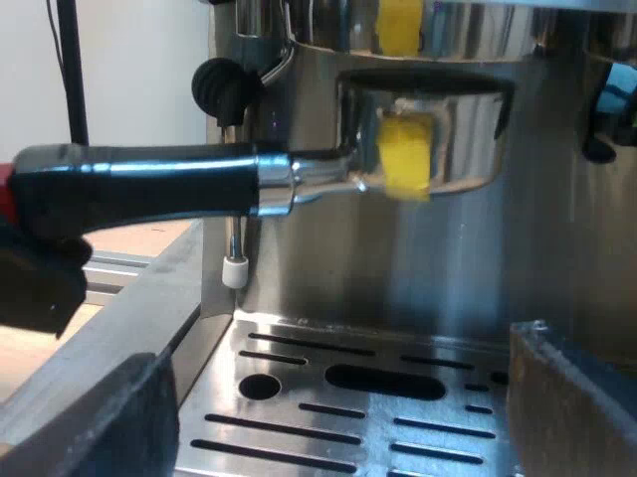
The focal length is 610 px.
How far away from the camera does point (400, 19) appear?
0.171 m

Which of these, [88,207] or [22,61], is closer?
[88,207]

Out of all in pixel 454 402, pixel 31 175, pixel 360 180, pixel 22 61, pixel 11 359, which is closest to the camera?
pixel 31 175

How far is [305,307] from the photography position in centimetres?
32.5

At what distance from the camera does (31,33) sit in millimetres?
1219

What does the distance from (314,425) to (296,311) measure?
0.082 metres

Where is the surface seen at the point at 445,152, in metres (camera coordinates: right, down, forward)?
(0.037, -0.030, 0.189)

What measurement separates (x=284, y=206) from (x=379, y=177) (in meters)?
0.033

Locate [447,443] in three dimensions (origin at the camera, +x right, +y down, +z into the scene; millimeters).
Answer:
(49, 80, 252)

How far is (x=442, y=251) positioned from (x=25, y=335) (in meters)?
0.279

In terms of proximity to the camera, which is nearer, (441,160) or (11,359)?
(441,160)

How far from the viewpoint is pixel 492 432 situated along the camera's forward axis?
0.852 ft

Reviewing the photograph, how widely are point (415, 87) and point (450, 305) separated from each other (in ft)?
0.484

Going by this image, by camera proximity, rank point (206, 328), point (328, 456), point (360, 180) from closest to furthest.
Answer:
point (360, 180) < point (328, 456) < point (206, 328)

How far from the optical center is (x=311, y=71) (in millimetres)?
277

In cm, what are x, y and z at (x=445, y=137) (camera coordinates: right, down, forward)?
(3.6, -3.4, 18.7)

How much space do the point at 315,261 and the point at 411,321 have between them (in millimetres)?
59

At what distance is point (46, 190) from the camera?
177mm

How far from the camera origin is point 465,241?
29.7 centimetres

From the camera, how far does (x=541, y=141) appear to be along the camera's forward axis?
0.273 meters

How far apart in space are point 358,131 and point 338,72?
0.088 m

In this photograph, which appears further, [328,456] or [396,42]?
[328,456]

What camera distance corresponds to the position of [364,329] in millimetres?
322
